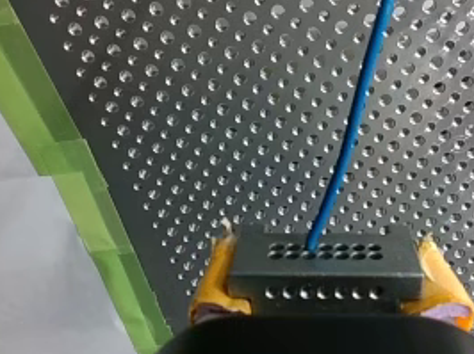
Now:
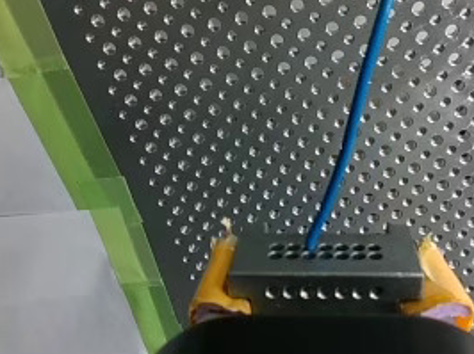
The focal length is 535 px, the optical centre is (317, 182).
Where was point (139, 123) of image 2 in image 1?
[98, 81]
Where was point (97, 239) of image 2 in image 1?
[61, 206]
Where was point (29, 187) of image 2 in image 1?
out of view
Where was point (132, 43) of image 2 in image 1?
out of view
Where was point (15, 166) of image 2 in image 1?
out of view
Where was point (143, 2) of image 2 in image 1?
out of view
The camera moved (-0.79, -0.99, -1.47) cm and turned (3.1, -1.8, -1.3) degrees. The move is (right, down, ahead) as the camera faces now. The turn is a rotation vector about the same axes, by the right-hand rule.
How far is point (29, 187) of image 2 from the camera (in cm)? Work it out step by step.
Match in image 1: out of view, so can't triangulate
Estimated depth ≈ 45.1 cm
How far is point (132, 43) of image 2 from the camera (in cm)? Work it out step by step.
Match in image 1: out of view, so can't triangulate
Estimated depth ≈ 38.6 cm
